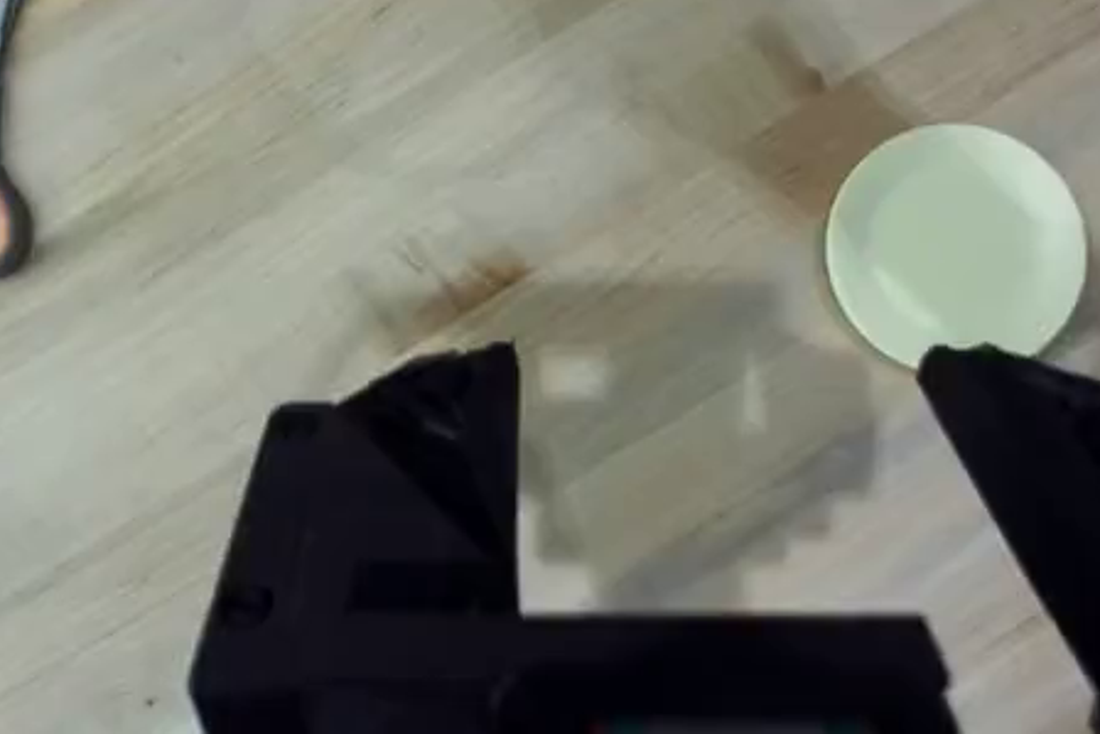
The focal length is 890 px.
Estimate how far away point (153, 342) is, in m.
0.420
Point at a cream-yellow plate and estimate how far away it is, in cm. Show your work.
Position in the image: (953, 229)
Edge pixels: (825, 254), (1085, 231)
Size in the image = √((1085 - 825)² + (254 - 231)²) = 261 px
True size ≈ 11.5 cm
Depth = focal length · true size / size in the image = 890 · 11.5 / 261 = 39.2 cm
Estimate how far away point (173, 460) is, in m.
0.415
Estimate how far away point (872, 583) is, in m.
0.399
